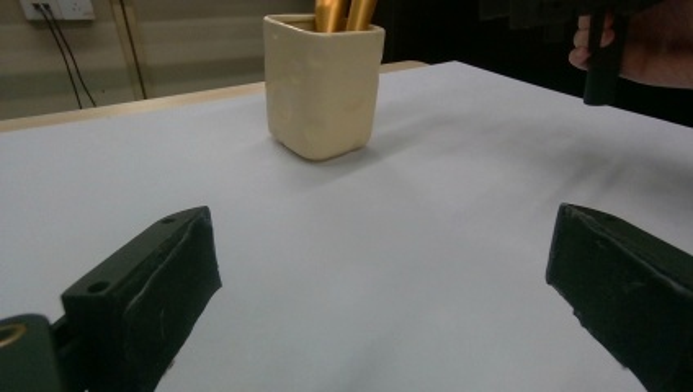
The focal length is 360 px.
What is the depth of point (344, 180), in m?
0.30
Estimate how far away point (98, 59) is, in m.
1.19
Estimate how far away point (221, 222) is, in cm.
24.0
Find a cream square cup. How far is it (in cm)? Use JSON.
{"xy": [324, 90], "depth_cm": 27.6}
